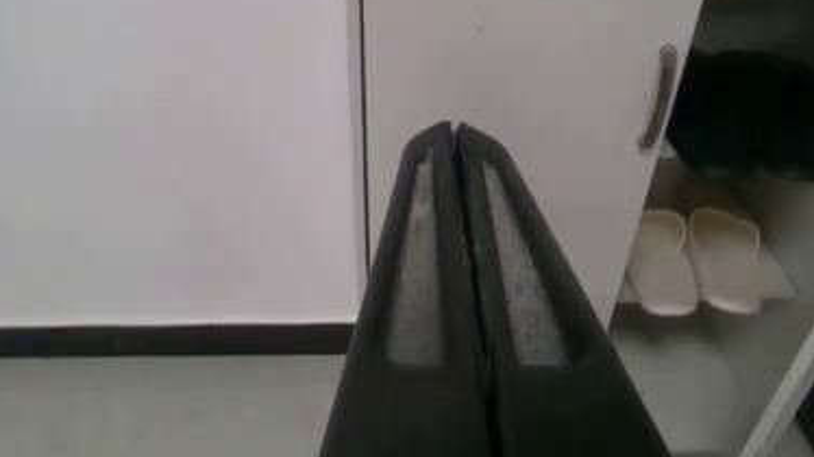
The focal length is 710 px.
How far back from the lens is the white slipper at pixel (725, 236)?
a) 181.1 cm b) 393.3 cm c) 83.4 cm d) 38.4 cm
c
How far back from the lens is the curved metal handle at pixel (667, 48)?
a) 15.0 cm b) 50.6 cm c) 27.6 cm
b
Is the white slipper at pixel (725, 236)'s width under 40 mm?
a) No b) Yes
a
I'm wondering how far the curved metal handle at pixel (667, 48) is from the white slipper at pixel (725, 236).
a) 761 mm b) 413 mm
b
